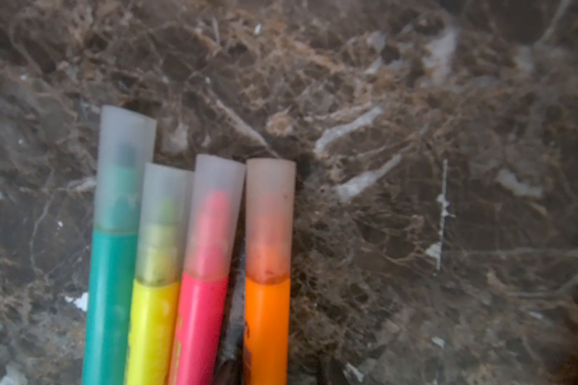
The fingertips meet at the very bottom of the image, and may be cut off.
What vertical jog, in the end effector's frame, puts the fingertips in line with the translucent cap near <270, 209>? up: 5.8 cm
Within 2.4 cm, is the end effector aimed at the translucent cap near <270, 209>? nope
